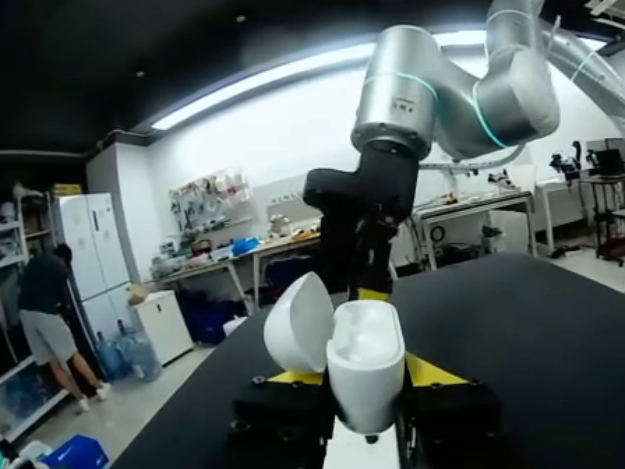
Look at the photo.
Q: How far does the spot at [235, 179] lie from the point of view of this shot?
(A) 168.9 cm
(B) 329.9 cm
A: B
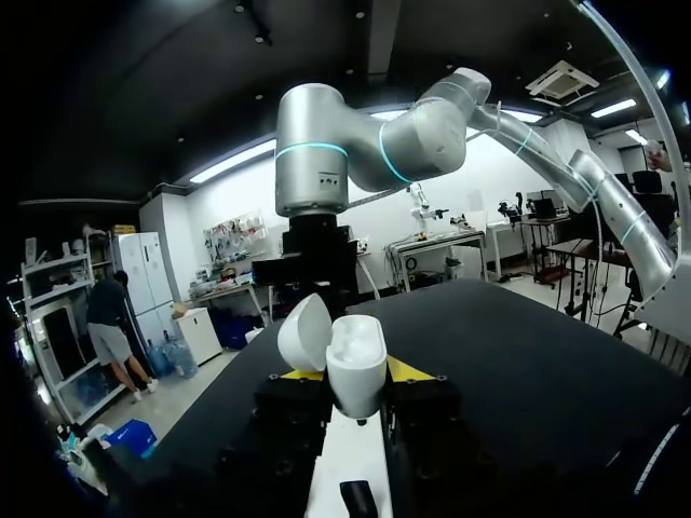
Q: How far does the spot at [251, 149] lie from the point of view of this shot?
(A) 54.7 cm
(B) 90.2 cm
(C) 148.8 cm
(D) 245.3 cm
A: D
